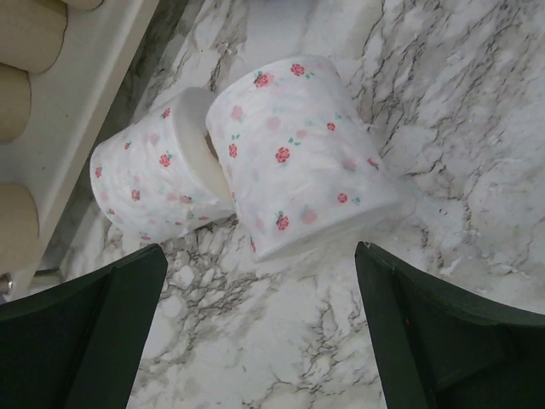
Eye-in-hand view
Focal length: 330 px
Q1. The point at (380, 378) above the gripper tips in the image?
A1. Nope.

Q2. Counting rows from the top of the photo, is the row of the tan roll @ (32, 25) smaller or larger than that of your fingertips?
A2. The row number is smaller for the tan roll @ (32, 25).

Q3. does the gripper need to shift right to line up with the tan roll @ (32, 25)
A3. nope

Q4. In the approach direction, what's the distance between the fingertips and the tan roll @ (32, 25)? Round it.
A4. Something like 29 centimetres.

